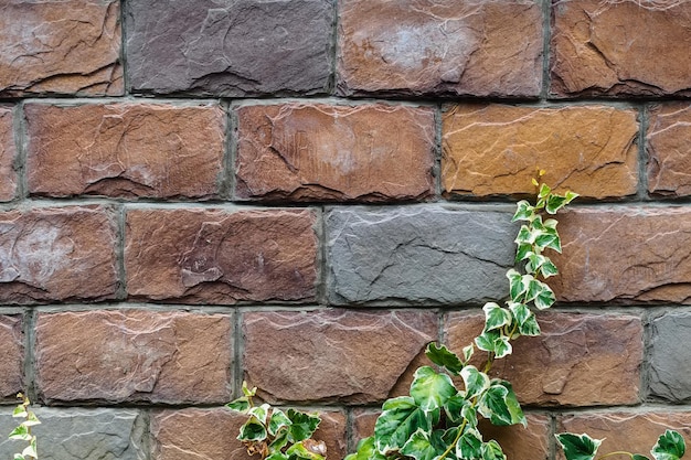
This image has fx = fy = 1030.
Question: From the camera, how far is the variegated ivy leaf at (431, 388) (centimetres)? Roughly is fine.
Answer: About 111 centimetres from the camera.

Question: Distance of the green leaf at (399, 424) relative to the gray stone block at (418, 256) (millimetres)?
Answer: 185 millimetres or so.

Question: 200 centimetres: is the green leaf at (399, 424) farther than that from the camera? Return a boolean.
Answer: false

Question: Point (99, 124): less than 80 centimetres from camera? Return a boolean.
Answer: false

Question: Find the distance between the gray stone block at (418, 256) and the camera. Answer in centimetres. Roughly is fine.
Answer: Somewhere near 115 centimetres.

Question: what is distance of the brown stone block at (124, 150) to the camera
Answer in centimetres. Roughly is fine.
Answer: Roughly 114 centimetres.

